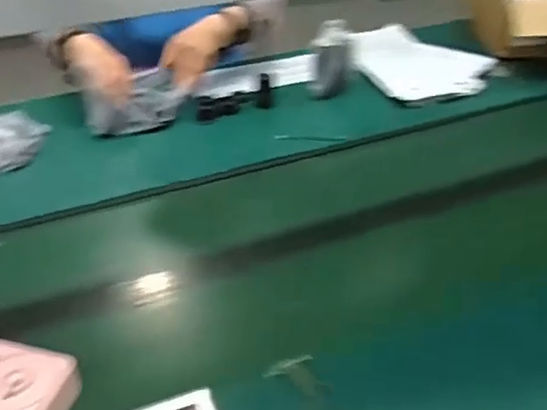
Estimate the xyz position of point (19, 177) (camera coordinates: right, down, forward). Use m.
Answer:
(-0.412, -0.044, 0.977)

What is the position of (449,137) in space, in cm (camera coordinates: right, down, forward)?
(37.7, -14.4, 134.7)

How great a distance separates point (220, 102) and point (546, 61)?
673 mm

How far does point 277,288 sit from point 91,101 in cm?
48.2

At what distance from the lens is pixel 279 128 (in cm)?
112.1

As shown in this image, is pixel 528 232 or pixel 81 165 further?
pixel 81 165

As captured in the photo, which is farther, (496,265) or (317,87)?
(317,87)

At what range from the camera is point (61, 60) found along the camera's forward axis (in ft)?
3.85

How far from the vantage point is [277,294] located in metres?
0.92

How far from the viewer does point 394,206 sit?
2.927 feet

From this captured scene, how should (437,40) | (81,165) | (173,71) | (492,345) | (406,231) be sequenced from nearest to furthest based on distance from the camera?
(492,345), (406,231), (81,165), (173,71), (437,40)

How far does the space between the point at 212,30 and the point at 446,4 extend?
558 millimetres

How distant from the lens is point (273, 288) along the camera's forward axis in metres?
0.92

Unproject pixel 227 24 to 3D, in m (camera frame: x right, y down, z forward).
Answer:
(-0.091, -0.349, 1.198)

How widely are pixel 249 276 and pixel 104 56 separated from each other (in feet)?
1.57

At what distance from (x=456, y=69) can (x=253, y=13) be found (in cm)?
42.5

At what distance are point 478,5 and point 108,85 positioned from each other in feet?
2.63

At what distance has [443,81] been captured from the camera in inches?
48.86

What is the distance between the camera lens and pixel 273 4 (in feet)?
4.13

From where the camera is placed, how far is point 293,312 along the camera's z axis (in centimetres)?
90.6

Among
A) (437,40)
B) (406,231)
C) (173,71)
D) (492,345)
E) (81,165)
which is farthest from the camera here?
(437,40)

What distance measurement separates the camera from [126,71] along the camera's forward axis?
1.08 metres

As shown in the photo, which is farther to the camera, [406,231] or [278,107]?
[278,107]
